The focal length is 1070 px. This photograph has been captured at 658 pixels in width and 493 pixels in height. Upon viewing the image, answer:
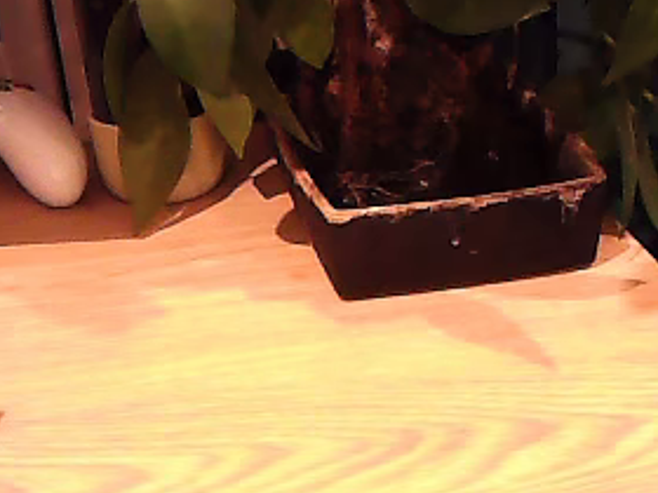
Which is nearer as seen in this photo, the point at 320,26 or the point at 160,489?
the point at 160,489

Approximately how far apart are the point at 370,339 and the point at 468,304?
0.05m

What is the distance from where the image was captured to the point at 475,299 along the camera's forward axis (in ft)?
1.48

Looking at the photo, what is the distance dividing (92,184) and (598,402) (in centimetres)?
30.2

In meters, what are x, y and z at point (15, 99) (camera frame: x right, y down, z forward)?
(-0.160, -0.075, 0.556)

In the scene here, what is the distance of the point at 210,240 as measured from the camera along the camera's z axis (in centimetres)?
51.0

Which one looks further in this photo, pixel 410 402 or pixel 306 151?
pixel 306 151

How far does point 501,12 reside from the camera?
439 millimetres

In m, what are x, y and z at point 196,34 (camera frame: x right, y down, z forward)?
(-0.050, -0.080, 0.414)

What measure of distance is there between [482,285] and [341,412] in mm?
109

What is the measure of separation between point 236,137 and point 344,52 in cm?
8.5

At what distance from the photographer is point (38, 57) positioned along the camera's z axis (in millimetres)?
548

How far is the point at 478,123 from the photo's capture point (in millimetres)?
518

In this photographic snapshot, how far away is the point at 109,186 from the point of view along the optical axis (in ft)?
1.82

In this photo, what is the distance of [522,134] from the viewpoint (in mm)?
520

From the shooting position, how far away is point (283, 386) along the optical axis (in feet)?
1.31

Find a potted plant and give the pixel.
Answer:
[445, 83]
